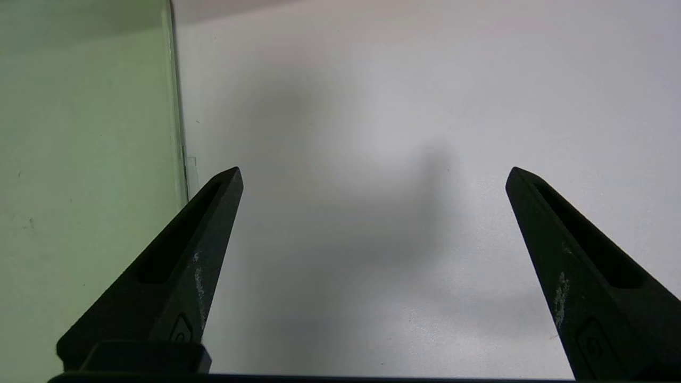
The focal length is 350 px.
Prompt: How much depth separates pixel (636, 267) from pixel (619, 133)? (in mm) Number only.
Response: 108

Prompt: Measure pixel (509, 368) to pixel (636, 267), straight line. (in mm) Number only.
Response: 124

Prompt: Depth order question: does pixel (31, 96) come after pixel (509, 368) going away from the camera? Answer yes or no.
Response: Yes

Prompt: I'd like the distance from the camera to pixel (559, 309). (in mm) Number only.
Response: 93

